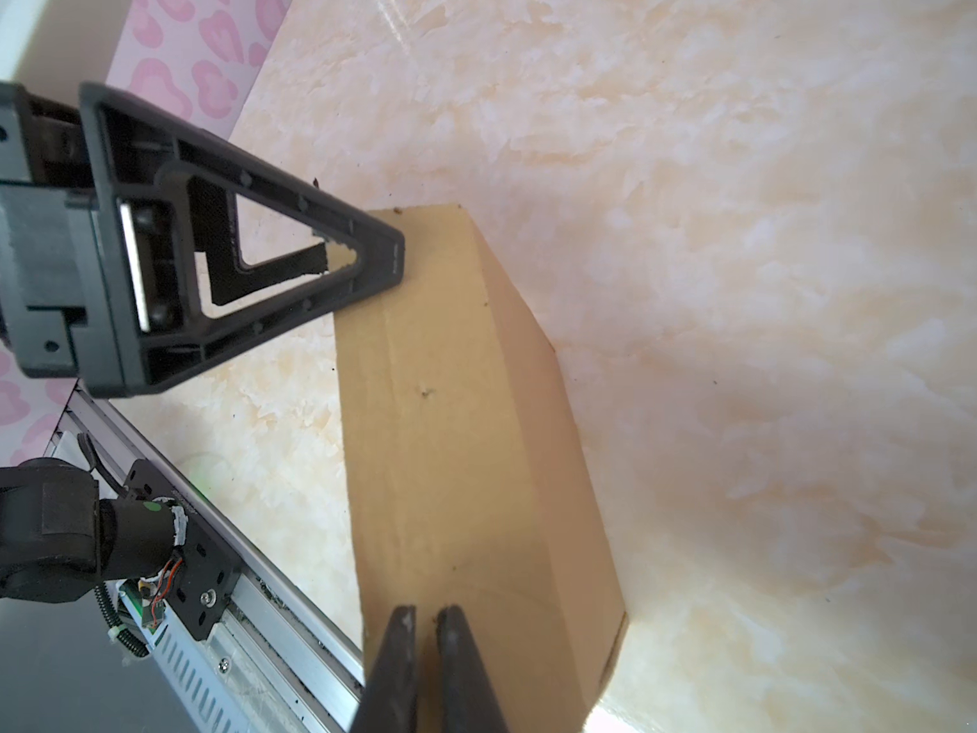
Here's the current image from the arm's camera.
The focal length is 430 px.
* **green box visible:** False.
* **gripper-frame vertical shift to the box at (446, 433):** Up 2.2 cm.
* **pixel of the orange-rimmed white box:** Not in frame.
